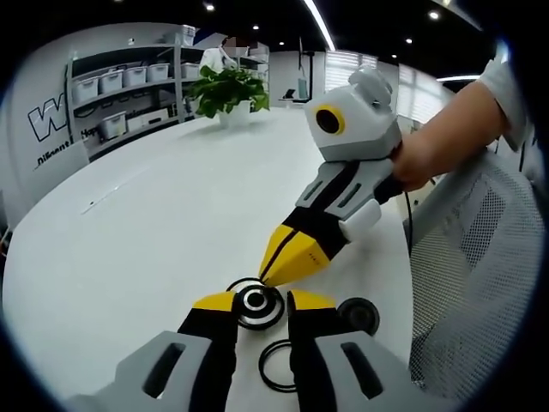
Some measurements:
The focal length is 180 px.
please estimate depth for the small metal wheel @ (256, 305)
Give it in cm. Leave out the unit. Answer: 13
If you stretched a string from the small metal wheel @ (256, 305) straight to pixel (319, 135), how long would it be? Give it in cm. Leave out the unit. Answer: 15
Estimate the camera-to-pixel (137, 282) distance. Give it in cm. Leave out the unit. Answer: 15
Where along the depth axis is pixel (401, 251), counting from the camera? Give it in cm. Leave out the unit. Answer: 19
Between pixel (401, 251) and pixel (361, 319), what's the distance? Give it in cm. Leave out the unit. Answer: 13
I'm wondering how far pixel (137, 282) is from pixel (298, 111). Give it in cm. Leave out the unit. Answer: 165
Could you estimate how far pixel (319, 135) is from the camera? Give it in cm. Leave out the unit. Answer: 15
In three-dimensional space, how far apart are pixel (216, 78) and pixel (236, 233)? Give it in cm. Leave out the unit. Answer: 72
